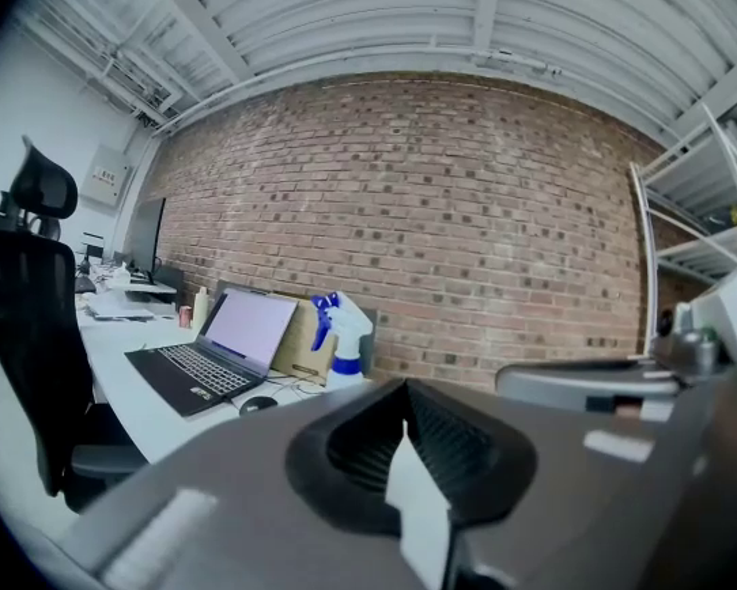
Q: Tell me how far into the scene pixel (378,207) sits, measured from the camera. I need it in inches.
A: 33.1 in
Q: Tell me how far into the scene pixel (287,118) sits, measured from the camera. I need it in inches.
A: 40.0 in
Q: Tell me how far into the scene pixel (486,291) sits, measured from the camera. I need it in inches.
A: 28.4 in
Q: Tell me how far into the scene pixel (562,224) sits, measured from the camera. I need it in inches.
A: 25.3 in
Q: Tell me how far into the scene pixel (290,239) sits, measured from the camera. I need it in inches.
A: 36.7 in
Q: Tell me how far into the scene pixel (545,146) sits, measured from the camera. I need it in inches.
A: 25.9 in
